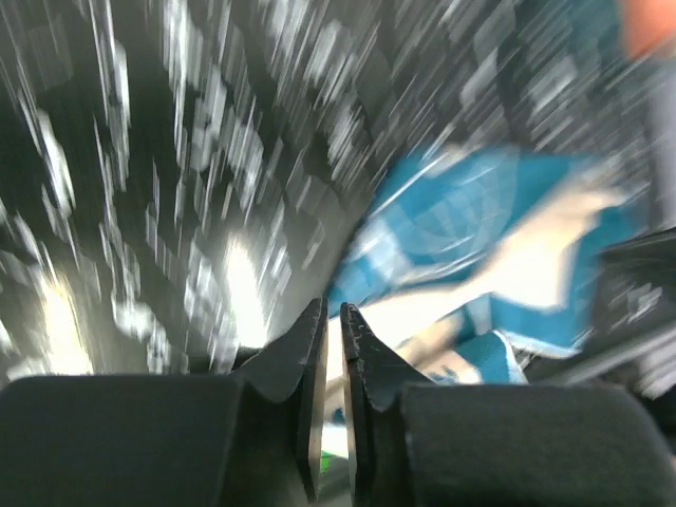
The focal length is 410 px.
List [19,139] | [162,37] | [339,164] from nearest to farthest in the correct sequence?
[19,139] → [162,37] → [339,164]

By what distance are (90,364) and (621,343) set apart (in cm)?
68.5

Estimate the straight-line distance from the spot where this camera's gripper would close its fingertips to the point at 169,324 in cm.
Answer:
24.3

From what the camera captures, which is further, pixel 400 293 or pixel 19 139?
pixel 400 293

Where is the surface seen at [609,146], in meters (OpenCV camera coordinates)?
(0.393, -0.161, 0.591)

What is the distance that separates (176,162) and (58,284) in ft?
0.432

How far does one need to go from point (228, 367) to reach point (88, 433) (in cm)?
35.4

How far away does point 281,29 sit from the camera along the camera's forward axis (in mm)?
382

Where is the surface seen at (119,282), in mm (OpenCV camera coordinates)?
(-176, 20, 328)

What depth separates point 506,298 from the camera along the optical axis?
0.487m

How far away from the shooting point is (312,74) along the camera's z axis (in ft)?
1.297

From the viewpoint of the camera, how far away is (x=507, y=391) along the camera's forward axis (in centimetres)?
3.4

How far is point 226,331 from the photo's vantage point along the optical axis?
1.195ft

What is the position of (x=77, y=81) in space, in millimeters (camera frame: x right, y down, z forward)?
(-202, -135, 314)

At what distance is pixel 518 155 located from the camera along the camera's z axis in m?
0.512

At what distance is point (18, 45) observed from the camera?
29.8cm

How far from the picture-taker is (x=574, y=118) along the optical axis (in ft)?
1.829

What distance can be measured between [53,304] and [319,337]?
0.291 metres

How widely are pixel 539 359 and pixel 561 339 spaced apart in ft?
0.126

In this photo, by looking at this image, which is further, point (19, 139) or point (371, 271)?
point (371, 271)

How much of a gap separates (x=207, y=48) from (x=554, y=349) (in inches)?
20.76

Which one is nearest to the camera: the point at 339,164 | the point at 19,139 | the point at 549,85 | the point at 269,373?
the point at 269,373

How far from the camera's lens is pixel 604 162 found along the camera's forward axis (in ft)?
1.924

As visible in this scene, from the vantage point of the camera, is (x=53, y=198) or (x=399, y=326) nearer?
(x=53, y=198)

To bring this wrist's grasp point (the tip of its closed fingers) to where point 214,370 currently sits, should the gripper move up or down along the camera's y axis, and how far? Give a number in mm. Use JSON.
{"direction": "down", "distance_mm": 80}

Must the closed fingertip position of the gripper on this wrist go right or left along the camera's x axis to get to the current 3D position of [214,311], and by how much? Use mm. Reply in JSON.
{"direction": "left", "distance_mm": 107}

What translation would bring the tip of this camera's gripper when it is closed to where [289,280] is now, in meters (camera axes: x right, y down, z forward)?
(-0.045, 0.002, 0.239)
